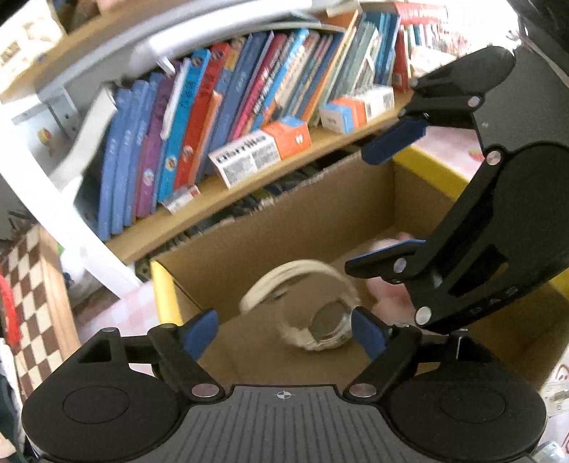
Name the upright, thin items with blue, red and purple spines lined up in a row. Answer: books
Pixel (74, 240) is it farther from camera than pixel (437, 246)? True or false? Answer: true
In three-dimensional space, how far apart are the bookshelf seen at (219, 193) and pixel (255, 81)? A rough figure will do. Answer: Close to 17 cm.
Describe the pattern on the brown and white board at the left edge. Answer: checkered squares
Quick check: how far is pixel (225, 303) from the cardboard box seen at (284, 221)? A rough figure will do. Answer: roughly 10 cm
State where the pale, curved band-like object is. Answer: It is inside the large open cardboard box.
